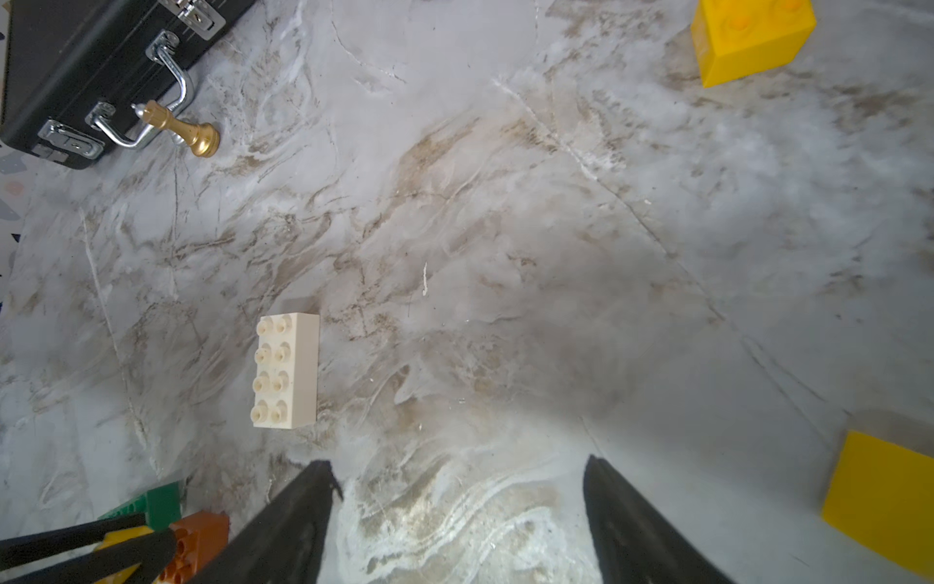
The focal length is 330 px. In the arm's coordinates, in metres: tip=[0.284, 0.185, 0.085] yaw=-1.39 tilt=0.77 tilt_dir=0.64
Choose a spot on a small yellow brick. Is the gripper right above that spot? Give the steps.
Small yellow brick: pixel (750, 35)
Going straight down, the gripper lands at: (520, 432)
Offset right in the picture ~ 0.104 m
Offset up in the picture ~ 0.152 m
Picture right, in the arm's axes = (cos(yaw), sin(yaw)) = (cos(-1.39), sin(-1.39)) = (0.180, -0.984)
Picture up, in the arm's axes = (-sin(yaw), cos(yaw)) = (0.984, 0.180)
Move = offset right * picture right + offset up * picture up = 0.104 * (0.180, -0.984) + 0.152 * (0.984, 0.180) = (0.168, -0.075) m
New position = tip + move = (0.284, 0.185) + (0.168, -0.075) = (0.452, 0.110) m
Distance to move = sqrt(0.168**2 + (-0.075)**2) = 0.184 m
Lined up (within 0.02 m)? 0.184 >= 0.02, so no
